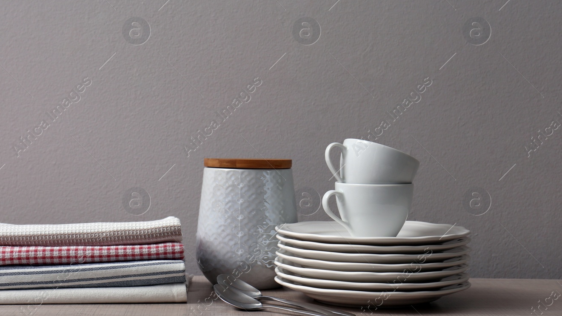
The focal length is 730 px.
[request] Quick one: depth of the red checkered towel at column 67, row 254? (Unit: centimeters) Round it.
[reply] About 78 centimeters.
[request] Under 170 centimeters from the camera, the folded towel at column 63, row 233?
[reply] yes
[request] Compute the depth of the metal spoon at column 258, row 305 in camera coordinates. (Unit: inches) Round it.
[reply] The camera is 30 inches from the metal spoon at column 258, row 305.
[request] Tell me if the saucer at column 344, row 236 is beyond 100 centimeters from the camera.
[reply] no
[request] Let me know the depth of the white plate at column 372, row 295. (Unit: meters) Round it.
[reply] Roughly 0.72 meters from the viewpoint.
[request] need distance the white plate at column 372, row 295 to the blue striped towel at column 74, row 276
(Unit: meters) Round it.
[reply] That's roughly 0.31 meters.
